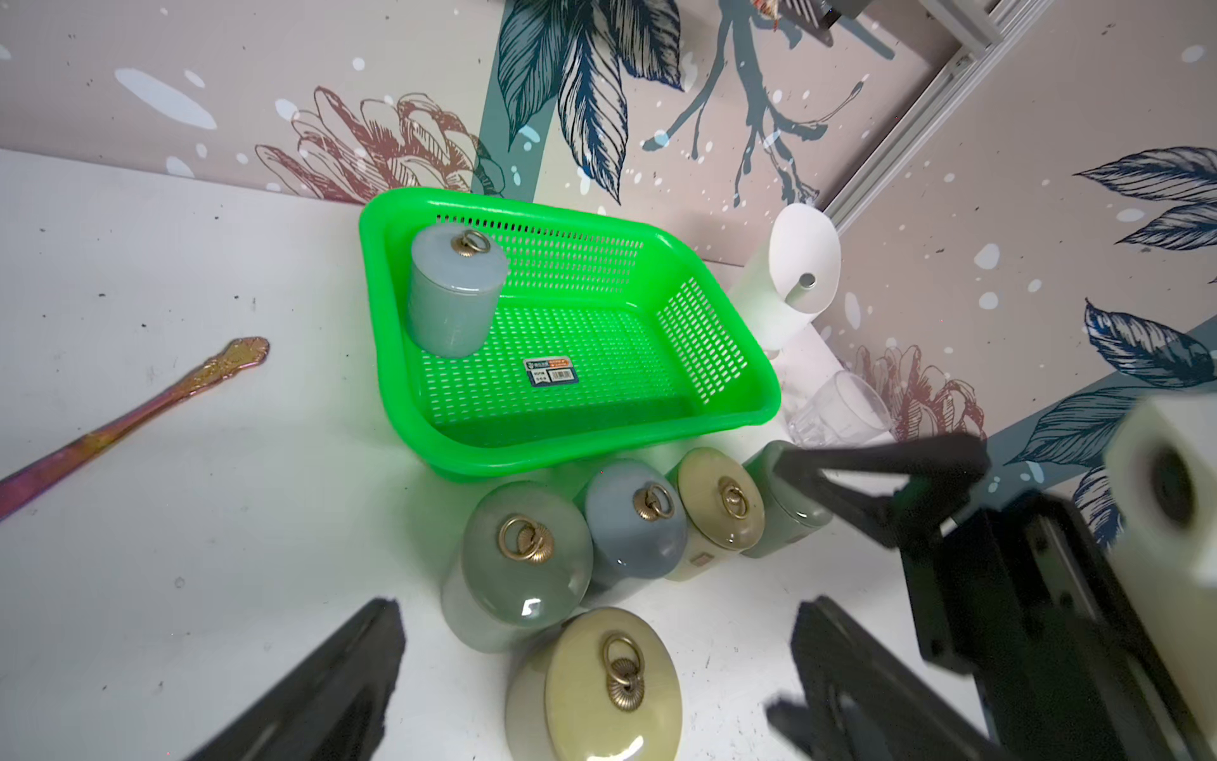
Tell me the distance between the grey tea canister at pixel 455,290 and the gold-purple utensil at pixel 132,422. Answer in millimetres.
Approx. 219 mm.
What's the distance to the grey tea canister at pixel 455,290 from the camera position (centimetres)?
Approx. 34.4 cm.
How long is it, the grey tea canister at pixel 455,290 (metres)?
Approx. 0.113 m.
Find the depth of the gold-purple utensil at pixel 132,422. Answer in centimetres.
Approx. 27.6 cm.
